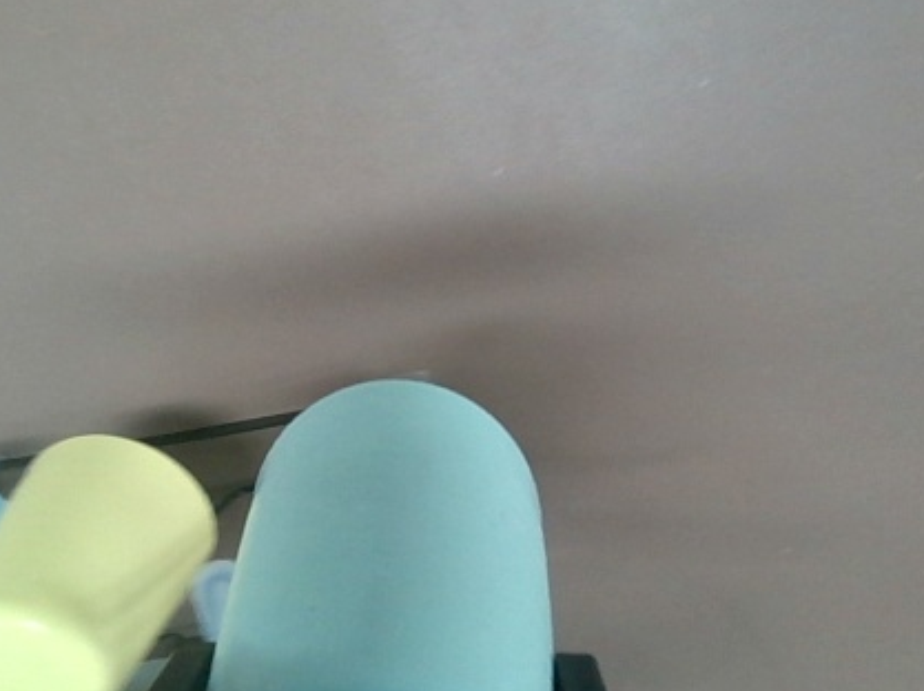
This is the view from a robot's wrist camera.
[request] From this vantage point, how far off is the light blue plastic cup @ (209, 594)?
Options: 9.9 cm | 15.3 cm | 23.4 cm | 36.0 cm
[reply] 36.0 cm
